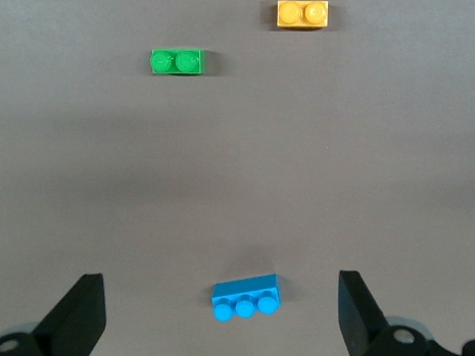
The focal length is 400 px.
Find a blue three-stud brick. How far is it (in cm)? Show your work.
Pixel: (245, 297)
Opposite edges: (211, 304), (280, 292)
Size in the image = √((280 - 211)² + (304 - 292)²) = 70 px
Real size ≈ 9.8 cm
Distance from the camera = focal length · real size / size in the image = 400 · 9.8 / 70 = 56.0 cm
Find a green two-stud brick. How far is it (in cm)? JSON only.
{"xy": [176, 63], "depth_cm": 49.2}
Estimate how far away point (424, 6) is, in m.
0.52
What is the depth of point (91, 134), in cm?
56.7
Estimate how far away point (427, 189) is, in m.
0.56
